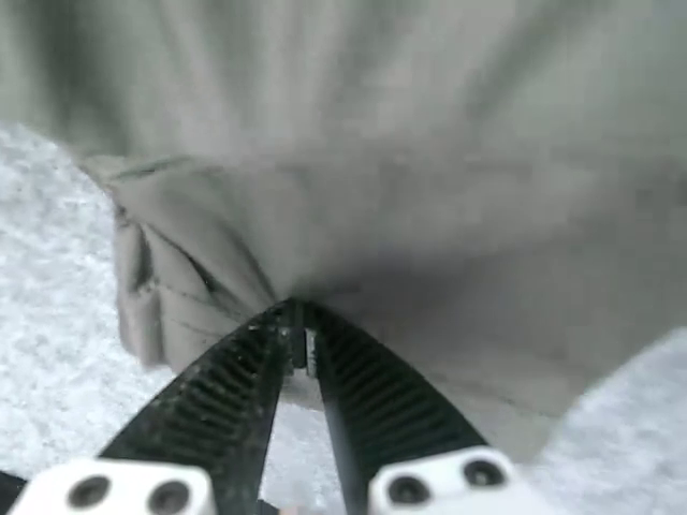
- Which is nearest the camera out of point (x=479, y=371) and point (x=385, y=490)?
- point (x=385, y=490)
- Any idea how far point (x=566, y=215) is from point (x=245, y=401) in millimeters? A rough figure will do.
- 78 mm
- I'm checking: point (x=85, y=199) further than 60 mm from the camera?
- yes
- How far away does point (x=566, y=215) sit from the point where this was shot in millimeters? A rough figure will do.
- 106 mm
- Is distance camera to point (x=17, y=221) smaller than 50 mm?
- no
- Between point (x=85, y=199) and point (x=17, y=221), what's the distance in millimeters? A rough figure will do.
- 20 mm
